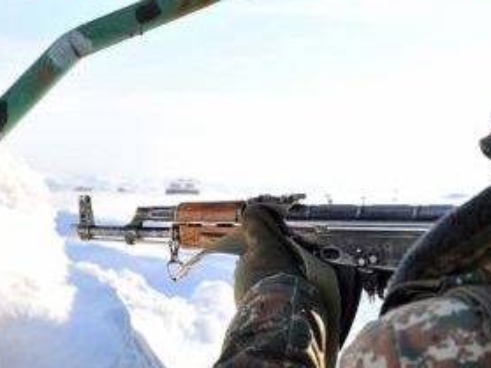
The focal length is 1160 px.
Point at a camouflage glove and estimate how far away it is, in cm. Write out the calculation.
Position in the image: (298, 263)
Opposite edges: (241, 222), (349, 328)
Apparent span = sqrt((349 - 241)^2 + (328 - 222)^2) = 151 px
Real span: about 19.8 cm
Depth = focal length * real span / apparent span = 1160 * 19.8 / 151 = 152.1 cm
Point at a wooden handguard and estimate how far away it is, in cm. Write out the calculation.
Position in the image: (206, 222)
Opposite edges: (176, 231), (243, 210)
Apparent span = sqrt((243 - 176)^2 + (231 - 210)^2) = 70 px
Real span: about 11.3 cm
Depth = focal length * real span / apparent span = 1160 * 11.3 / 70 = 187.3 cm
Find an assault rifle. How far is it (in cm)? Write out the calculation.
Position in the image: (305, 224)
Opposite edges: (76, 224), (425, 231)
Apparent span = sqrt((425 - 76)^2 + (231 - 224)^2) = 349 px
Real span: about 49.9 cm
Depth = focal length * real span / apparent span = 1160 * 49.9 / 349 = 165.9 cm
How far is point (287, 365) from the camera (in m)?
1.23
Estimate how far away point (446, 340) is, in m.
0.85
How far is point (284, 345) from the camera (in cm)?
124.6
